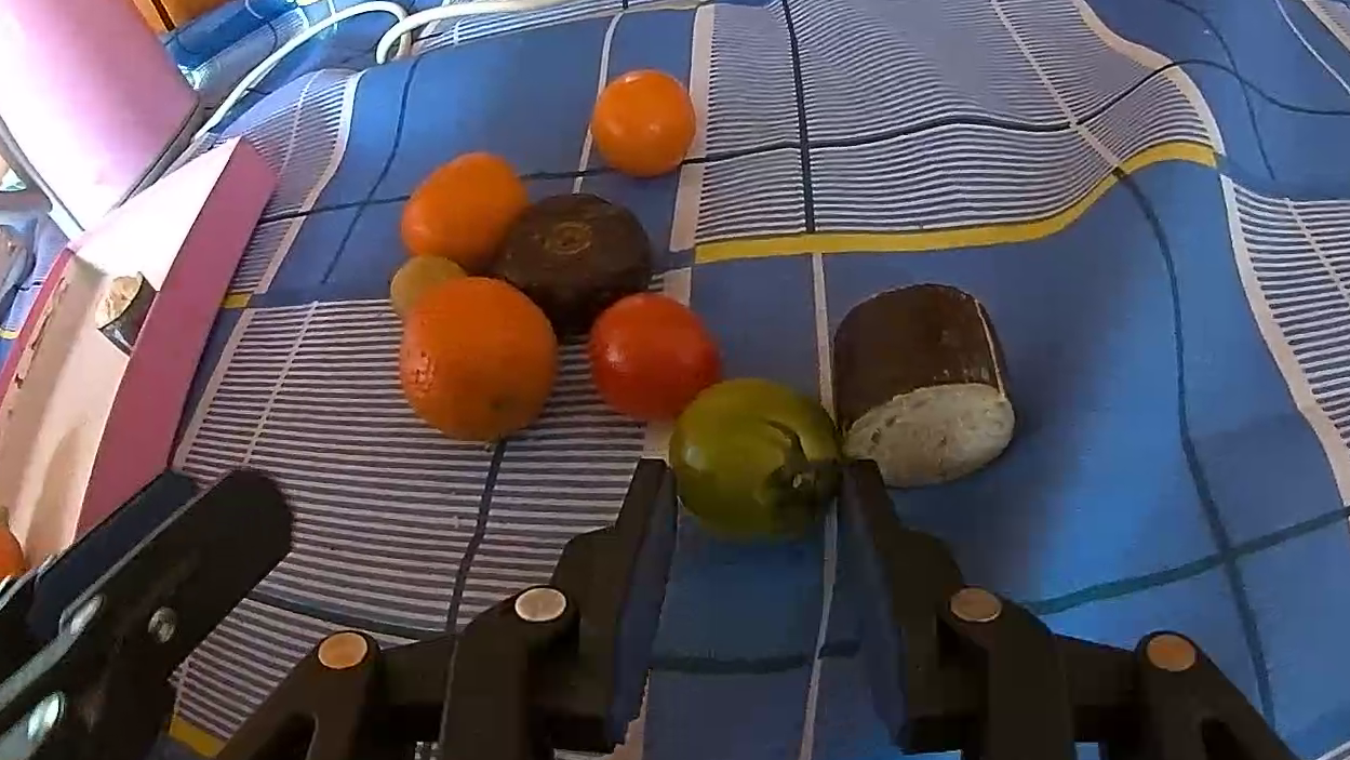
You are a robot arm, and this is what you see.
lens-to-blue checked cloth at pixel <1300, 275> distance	15.1 centimetres
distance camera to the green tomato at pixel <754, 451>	11.8 centimetres
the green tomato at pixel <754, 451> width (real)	3.2 centimetres
